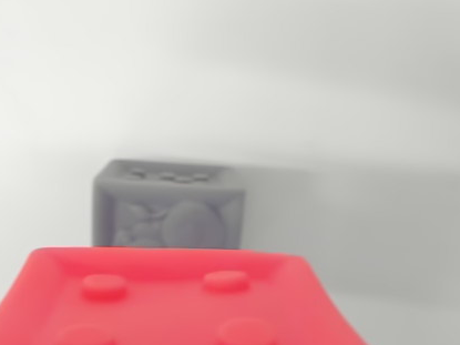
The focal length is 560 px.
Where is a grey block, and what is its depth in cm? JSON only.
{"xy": [150, 203], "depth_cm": 19.6}
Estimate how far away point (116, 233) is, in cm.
20.0
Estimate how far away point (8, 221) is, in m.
0.25
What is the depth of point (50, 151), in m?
0.24
